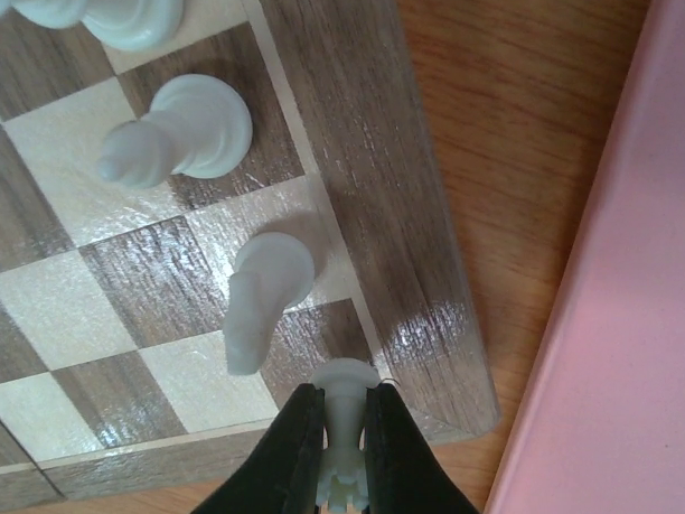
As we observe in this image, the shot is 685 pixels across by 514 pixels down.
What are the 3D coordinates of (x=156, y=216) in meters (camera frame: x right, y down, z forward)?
(-0.042, -0.009, 0.099)

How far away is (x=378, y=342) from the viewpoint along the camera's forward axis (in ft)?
0.352

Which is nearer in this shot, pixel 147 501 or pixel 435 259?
pixel 435 259

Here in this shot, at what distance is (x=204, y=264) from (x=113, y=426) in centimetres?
6.5

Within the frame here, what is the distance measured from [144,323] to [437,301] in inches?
2.90

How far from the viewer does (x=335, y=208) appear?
0.094 meters

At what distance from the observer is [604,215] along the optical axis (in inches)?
3.93

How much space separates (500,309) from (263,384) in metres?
0.070

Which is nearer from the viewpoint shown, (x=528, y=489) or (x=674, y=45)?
(x=674, y=45)

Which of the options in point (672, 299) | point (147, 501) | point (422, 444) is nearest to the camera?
point (422, 444)

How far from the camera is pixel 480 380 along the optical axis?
109mm

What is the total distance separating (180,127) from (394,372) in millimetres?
75

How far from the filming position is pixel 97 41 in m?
0.085

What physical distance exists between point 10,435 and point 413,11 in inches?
6.57

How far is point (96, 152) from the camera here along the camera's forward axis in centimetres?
9.4

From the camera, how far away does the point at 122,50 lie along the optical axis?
0.085 metres

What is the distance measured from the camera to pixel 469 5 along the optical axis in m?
0.096

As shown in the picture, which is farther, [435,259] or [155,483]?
[155,483]

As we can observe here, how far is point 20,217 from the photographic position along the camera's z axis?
0.338 feet

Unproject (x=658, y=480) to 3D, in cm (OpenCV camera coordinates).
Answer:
(10.6, 7.5, 14.5)

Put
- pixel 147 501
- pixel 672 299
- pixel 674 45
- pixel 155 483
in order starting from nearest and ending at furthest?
pixel 674 45, pixel 672 299, pixel 155 483, pixel 147 501

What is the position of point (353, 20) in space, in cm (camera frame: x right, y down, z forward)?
(0.2, -4.3, 7.9)
